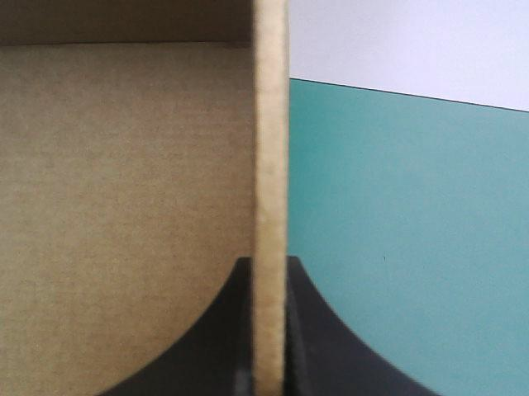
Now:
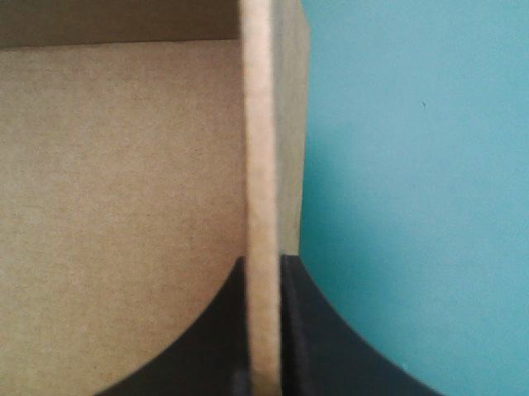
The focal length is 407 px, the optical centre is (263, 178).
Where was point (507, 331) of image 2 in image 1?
out of view
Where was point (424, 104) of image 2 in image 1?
[388, 258]
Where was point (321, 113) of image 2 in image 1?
[319, 255]
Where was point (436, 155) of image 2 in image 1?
[395, 293]
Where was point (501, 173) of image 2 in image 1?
[438, 311]
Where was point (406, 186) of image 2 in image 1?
[374, 313]
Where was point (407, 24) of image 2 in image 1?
[378, 207]
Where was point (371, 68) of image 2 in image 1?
[354, 230]
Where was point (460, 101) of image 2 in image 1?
[411, 259]
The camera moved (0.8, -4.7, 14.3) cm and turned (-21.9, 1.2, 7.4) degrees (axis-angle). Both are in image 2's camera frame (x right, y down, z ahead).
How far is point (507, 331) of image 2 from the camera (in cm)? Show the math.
Same point in image 1: out of view, so can't triangulate
Depth by eye ≈ 25.8 cm
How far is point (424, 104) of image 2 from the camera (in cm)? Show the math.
Same point in image 1: (388, 258)
Lens distortion: small
Corrected for the turn = (388, 258) rotated by (21.9, -1.2, -7.4) degrees = (378, 85)
Disparity in x = 378 - 424 = -46 px
Pixels from centre = 378 - 263 = 115 px
Depth = (focal length · move right - pixels from centre · move ahead) / disparity = (407 · 0.8 - 115 · 14.3) / (-46) = (325.6 - 1644.5) / (-46) = -1318.9 / (-46) = 28.7 cm
